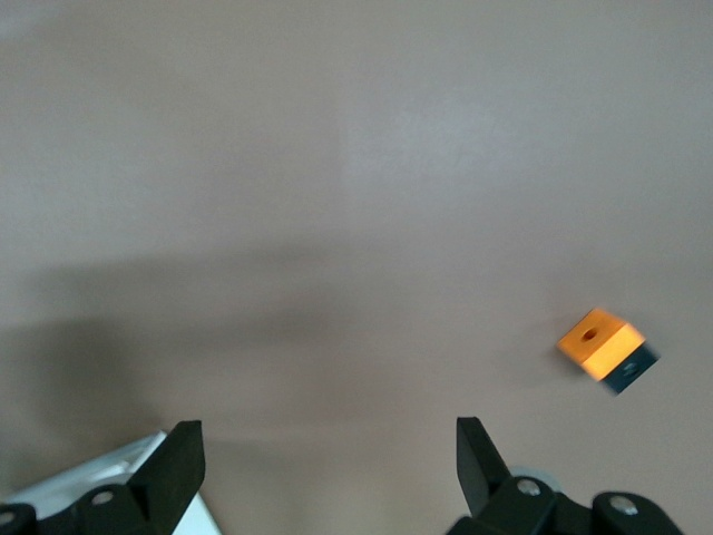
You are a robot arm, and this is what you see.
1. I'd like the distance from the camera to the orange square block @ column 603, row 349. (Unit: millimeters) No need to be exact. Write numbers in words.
Five hundred twenty-five millimetres
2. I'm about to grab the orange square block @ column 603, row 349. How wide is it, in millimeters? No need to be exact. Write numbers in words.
Seventy-eight millimetres
